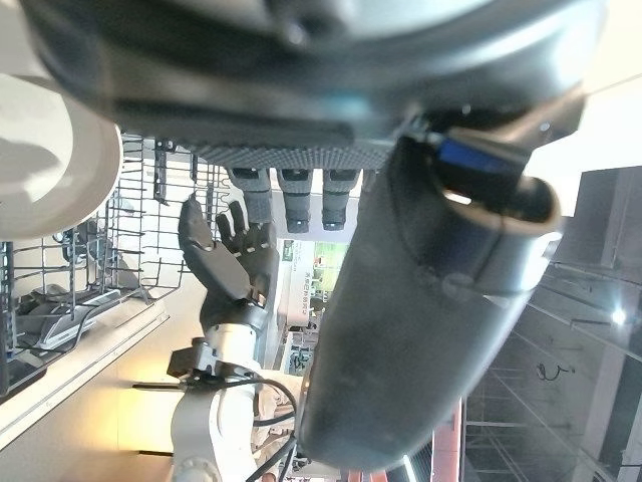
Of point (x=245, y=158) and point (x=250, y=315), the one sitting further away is point (x=250, y=315).
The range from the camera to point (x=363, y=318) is 69 millimeters.
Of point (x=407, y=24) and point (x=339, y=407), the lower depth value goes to point (x=407, y=24).
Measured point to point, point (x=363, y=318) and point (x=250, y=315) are 298 millimeters apart.
